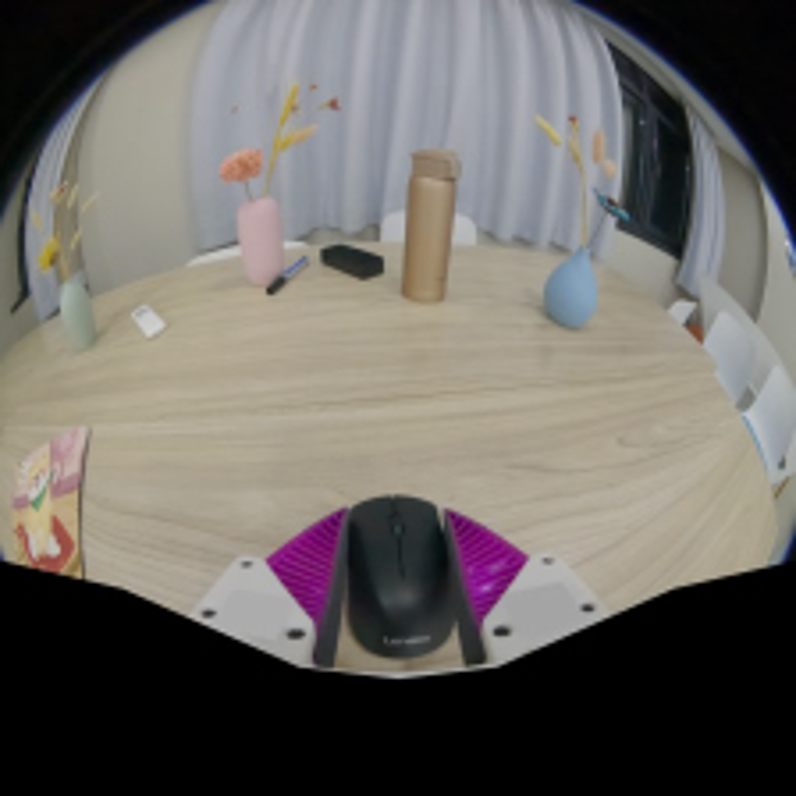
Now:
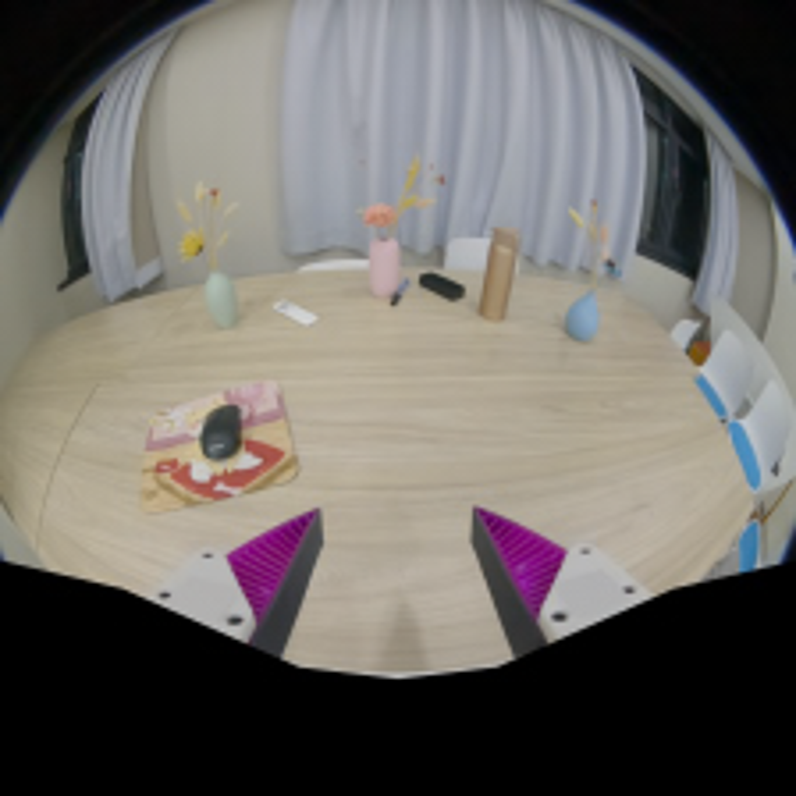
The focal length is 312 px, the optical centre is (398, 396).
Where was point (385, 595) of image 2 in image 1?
out of view
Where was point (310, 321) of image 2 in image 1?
[156, 330]
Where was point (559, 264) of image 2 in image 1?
[527, 240]
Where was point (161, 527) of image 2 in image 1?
out of view
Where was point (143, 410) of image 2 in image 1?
[14, 459]
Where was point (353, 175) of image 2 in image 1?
[268, 150]
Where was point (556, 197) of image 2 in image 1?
[518, 159]
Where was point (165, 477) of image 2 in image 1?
out of view
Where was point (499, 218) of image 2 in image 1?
hidden
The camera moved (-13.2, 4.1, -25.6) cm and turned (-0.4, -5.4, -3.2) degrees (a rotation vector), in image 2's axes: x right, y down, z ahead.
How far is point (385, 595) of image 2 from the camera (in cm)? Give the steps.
In image 1: out of view, so can't triangulate
Estimated depth: about 27.6 cm
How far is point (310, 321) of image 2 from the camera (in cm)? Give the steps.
In image 1: (156, 330)
Lens distortion: too large to triangulate
Estimated depth: about 62.9 cm
